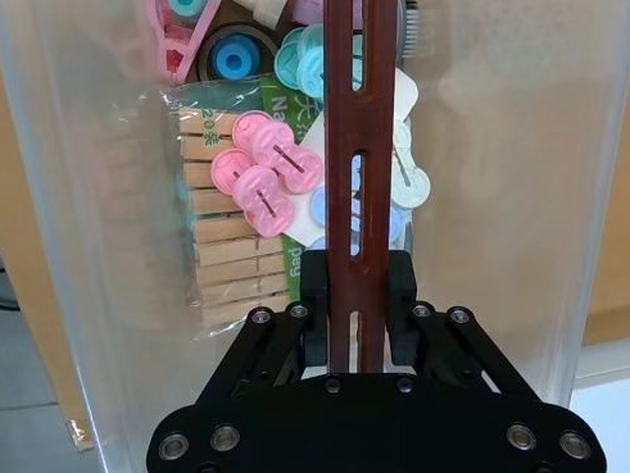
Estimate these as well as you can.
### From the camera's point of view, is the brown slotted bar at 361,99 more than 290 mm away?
no

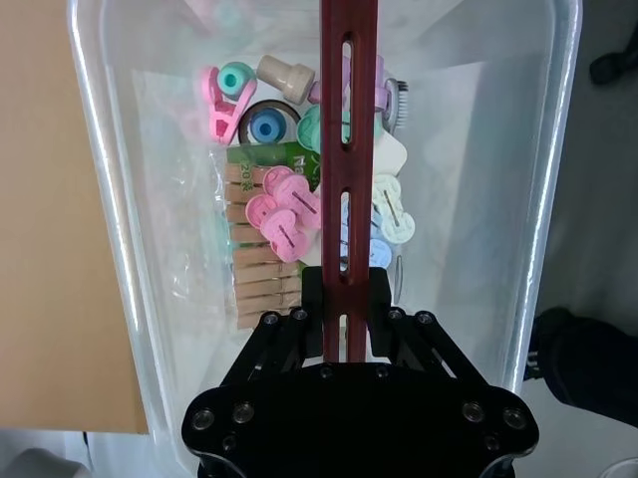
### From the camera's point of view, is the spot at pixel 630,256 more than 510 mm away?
yes

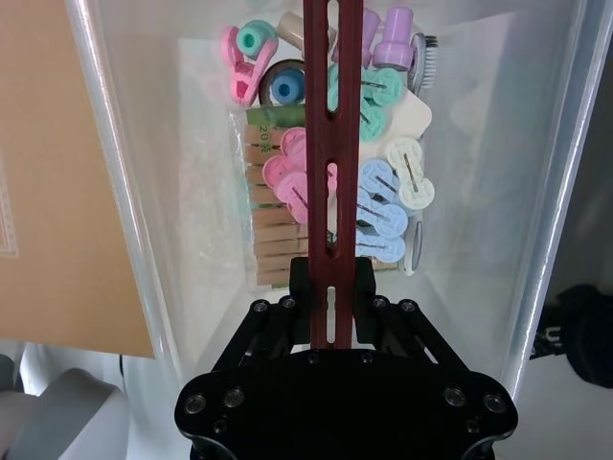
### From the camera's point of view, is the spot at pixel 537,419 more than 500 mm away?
yes

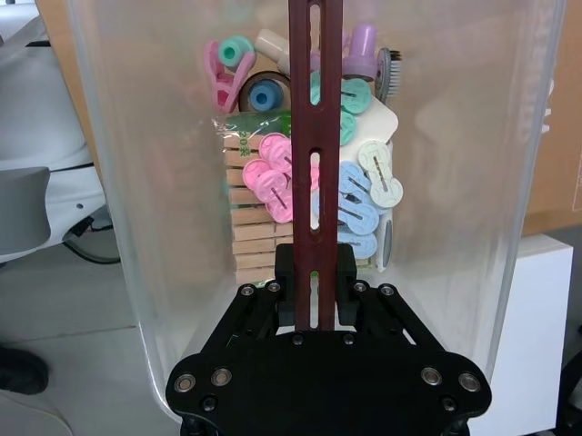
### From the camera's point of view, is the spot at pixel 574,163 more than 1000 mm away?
no

